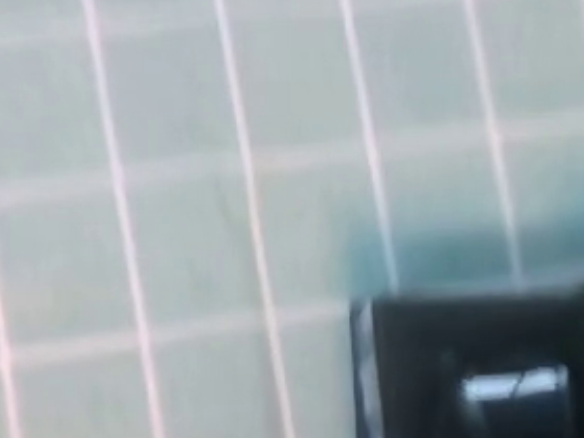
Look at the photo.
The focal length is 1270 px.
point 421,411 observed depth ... 14.2 inches
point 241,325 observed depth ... 16.1 inches
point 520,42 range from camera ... 17.5 inches
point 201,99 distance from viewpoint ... 16.9 inches
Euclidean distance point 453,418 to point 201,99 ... 5.5 inches
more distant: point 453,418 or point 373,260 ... Point 373,260
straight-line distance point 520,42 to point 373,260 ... 3.7 inches
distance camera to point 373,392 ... 14.5 inches
